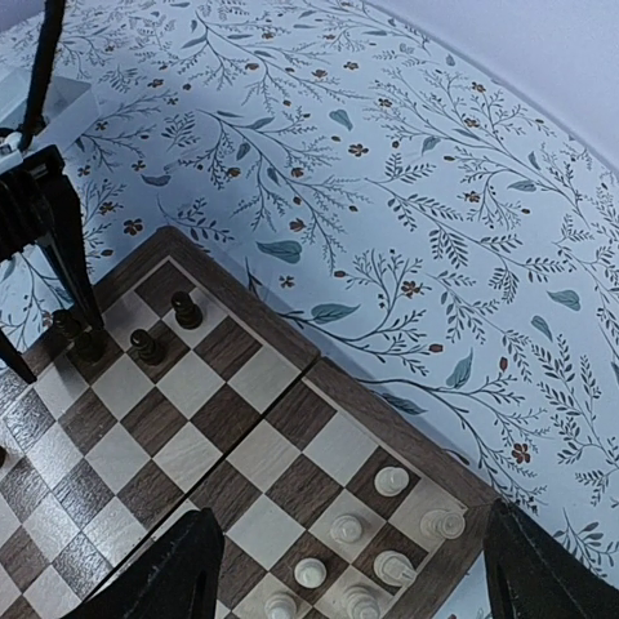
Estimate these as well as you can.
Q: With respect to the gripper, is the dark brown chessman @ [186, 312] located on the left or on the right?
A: left
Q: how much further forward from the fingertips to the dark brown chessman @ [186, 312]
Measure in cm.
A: 16
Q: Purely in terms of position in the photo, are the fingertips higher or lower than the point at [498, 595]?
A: higher
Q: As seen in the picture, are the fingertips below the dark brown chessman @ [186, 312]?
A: yes
